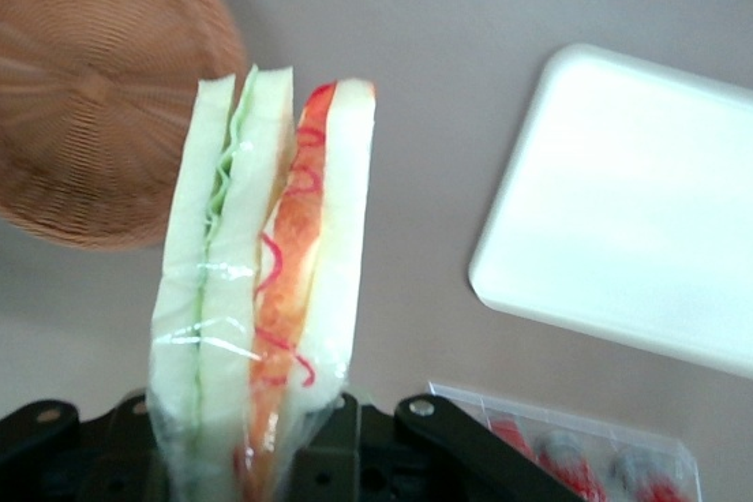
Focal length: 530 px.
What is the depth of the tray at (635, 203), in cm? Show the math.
Physical size ≈ 28.0 cm
Edges: (608, 340), (681, 72)
Apparent size = √((681 − 608)² + (340 − 72)²) = 278 px
Distance from the camera = focal length × physical size ÷ apparent size = 530 × 28.0 ÷ 278 = 53.4 cm
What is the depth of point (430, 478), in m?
0.100
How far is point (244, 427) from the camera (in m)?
0.099
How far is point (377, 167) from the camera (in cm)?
51.8
